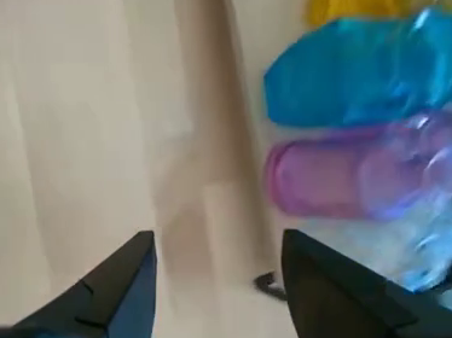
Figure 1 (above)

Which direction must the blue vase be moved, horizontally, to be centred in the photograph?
left
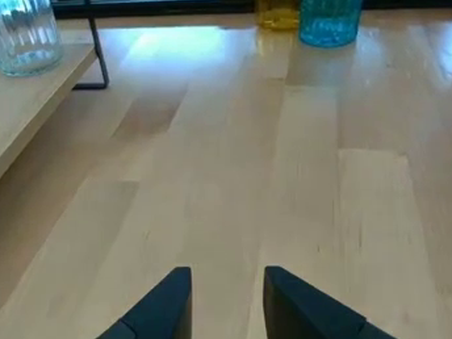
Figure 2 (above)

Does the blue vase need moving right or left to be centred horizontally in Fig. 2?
left
